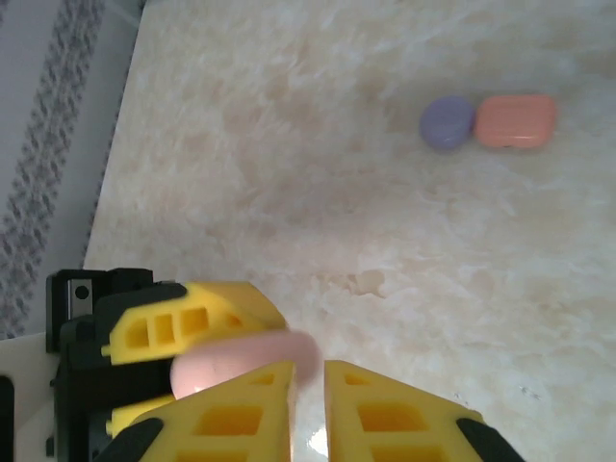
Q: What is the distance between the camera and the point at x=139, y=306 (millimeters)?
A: 138 millimeters
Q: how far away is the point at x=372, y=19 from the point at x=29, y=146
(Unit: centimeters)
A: 57.8 centimeters
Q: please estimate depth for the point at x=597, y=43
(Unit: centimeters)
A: 31.1 centimeters
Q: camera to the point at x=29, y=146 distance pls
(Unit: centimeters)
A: 62.1 centimeters
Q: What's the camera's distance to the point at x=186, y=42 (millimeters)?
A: 604 millimeters
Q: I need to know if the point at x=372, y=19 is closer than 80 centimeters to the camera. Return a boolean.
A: True
